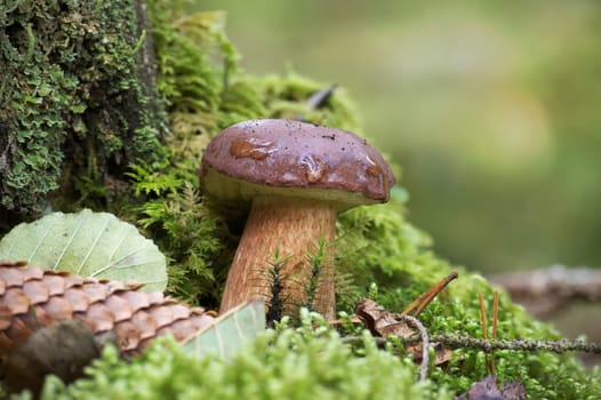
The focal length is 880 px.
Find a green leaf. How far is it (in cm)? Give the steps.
Position in the image: (229, 332)
Opposite edges: (186, 352), (264, 310)
Size in pixels = sqrt((264 - 186)^2 + (352 - 310)^2) = 89 px
Actual size: about 2.9 cm
Depth = focal length * actual size / size in pixels = 880 * 2.9 / 89 = 28.7 cm
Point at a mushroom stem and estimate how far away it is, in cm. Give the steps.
Position in the image: (291, 245)
Opposite edges: (222, 312), (313, 200)
Size in pixels = sqrt((313 - 222)^2 + (312 - 200)^2) = 144 px
Actual size: about 6.2 cm
Depth = focal length * actual size / size in pixels = 880 * 6.2 / 144 = 37.9 cm
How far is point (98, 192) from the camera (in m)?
0.402
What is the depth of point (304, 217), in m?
0.374
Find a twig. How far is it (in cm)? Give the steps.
Position in the image: (423, 344)
Opposite edges: (414, 317), (426, 378)
Size in pixels = sqrt((426 - 414)^2 + (378 - 317)^2) = 62 px
Actual size: about 2.1 cm
Depth = focal length * actual size / size in pixels = 880 * 2.1 / 62 = 29.8 cm
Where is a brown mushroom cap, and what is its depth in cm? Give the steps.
Position in the image: (294, 165)
Opposite edges: (202, 158), (392, 174)
Size in pixels = sqrt((392 - 202)^2 + (174 - 158)^2) = 191 px
Actual size: about 7.5 cm
Depth = focal length * actual size / size in pixels = 880 * 7.5 / 191 = 34.6 cm
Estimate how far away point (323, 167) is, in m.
0.340
